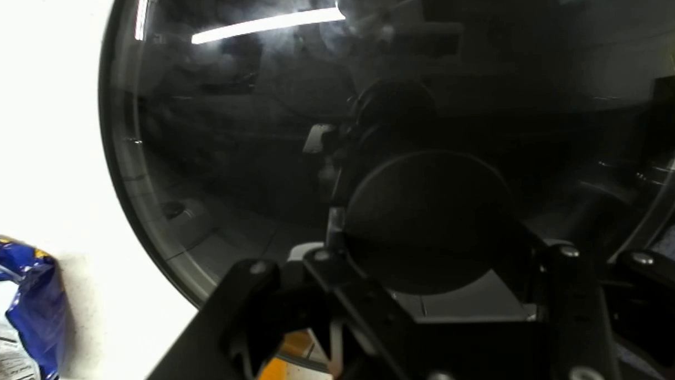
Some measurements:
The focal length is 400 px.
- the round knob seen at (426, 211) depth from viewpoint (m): 0.14
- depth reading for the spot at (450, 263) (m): 0.14
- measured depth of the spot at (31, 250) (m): 0.29
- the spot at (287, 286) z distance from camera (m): 0.11
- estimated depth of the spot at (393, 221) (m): 0.14
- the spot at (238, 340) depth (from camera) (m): 0.10
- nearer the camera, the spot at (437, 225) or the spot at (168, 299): spot at (437, 225)
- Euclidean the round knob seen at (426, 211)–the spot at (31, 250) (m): 0.29
